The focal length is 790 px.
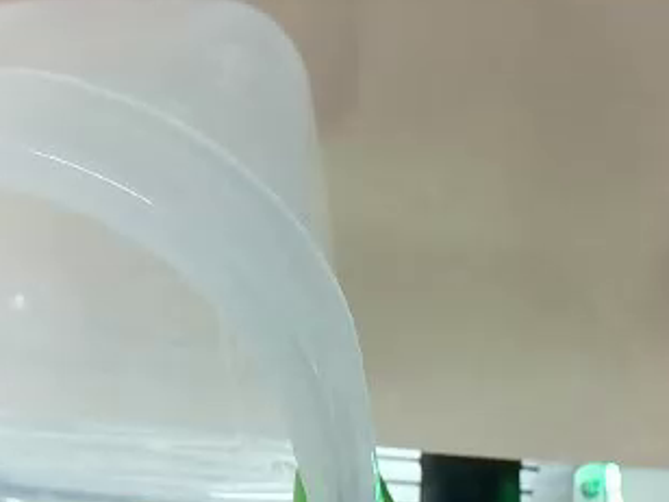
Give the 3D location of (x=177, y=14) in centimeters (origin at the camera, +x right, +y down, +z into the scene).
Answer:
(-5.5, -8.4, 26.7)

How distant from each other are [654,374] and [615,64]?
0.150 metres

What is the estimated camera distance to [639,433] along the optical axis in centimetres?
35.7

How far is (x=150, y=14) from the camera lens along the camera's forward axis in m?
0.268

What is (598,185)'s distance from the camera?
0.286 meters

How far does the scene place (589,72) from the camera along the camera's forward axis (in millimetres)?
262

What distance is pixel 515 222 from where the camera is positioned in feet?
0.987

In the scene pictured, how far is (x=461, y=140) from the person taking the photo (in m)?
0.284

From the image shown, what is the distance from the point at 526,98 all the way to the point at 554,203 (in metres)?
0.045

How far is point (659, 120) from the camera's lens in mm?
268

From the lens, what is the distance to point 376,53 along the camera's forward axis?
26.9 centimetres

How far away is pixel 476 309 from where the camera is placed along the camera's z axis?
12.84 inches

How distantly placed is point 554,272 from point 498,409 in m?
0.081

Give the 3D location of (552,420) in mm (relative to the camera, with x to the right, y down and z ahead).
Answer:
(104, 79, 358)

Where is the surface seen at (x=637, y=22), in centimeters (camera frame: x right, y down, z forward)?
(10.3, -8.0, 24.9)
